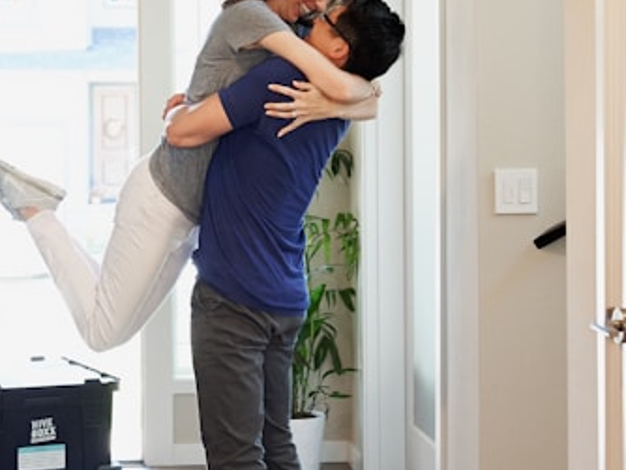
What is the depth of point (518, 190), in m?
3.209
